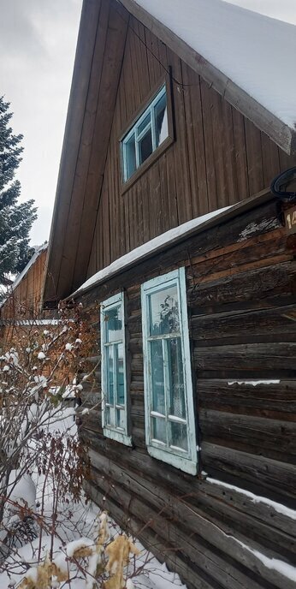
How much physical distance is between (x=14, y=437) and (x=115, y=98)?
16.9 feet

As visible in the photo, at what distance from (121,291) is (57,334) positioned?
1.99m

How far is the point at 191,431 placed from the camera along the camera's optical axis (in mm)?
3648

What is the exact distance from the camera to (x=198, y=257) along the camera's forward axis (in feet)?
12.4

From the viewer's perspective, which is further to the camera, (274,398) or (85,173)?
(85,173)

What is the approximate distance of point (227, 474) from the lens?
10.7 ft

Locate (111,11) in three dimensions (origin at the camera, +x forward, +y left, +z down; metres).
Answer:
(5.63, 0.51, -3.97)

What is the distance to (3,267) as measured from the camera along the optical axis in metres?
16.0

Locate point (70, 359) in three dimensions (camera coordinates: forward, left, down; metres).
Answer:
(6.58, 1.27, 1.06)

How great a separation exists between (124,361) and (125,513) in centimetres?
183

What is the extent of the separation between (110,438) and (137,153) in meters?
3.99

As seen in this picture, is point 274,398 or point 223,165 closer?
point 274,398

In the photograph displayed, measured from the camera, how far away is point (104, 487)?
5.67 metres

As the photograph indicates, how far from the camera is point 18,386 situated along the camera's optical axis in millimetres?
5930

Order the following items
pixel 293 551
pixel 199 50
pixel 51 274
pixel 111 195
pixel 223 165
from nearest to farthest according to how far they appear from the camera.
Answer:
pixel 293 551, pixel 199 50, pixel 223 165, pixel 111 195, pixel 51 274

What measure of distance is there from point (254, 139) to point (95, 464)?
16.8 feet

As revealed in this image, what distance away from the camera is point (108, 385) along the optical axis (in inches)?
231

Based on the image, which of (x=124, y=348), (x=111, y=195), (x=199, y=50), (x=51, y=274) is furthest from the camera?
(x=51, y=274)

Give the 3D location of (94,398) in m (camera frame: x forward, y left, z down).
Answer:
(6.51, 0.87, 1.68)

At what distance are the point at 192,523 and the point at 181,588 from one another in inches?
21.6

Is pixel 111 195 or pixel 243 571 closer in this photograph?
pixel 243 571

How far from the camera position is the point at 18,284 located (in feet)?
65.1

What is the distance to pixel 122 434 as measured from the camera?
5.08m
